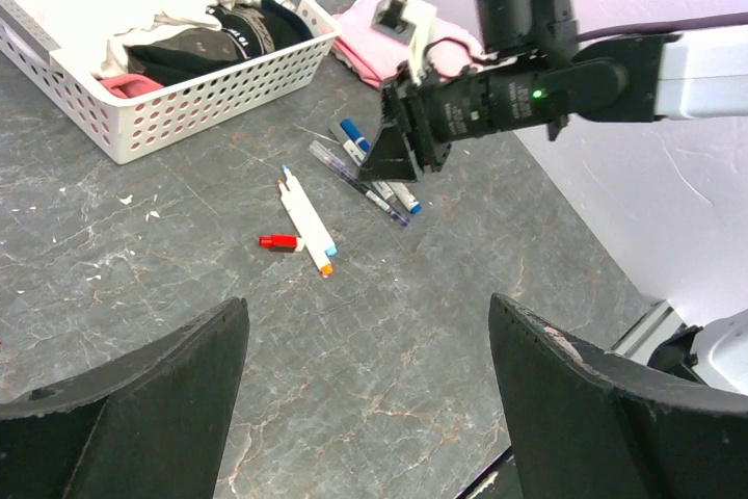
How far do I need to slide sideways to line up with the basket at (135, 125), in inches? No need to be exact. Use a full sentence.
Measured left/right from the fingertips, the basket at (135, 125) sits 7in left.
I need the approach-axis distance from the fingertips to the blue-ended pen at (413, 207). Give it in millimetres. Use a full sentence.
For the fingertips to be even with the blue-ended pen at (413, 207), the arm must advance 288mm.
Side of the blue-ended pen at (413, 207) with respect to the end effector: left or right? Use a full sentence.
The lateral correction needed for the blue-ended pen at (413, 207) is to the right.
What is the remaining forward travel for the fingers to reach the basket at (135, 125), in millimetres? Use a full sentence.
For the fingertips to be even with the basket at (135, 125), the arm must advance 228mm.
